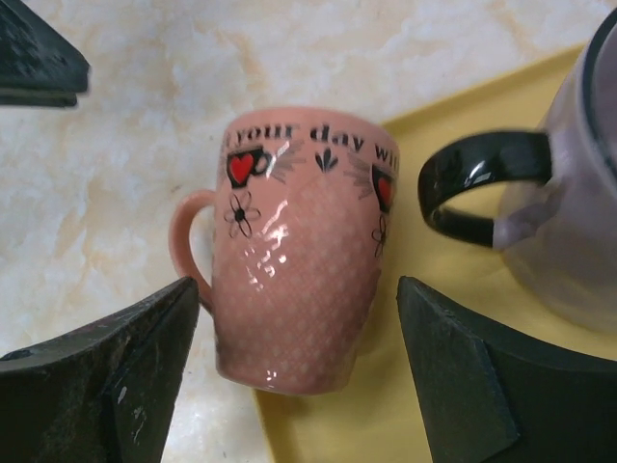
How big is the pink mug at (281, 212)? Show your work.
Physical size ≈ 8.7 cm
Edges: (249, 385), (302, 107)
Apparent size = sqrt((302 - 249)^2 + (385 - 107)^2) = 283 px
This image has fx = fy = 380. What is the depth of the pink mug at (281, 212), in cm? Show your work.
Depth = focal length * physical size / apparent size = 380 * 8.7 / 283 = 11.7 cm
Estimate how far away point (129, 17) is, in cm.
25.5
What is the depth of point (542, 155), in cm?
9.1
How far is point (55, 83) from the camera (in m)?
0.115
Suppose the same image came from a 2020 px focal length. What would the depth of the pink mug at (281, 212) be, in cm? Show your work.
Depth = focal length * physical size / apparent size = 2020 * 8.7 / 283 = 62.1 cm
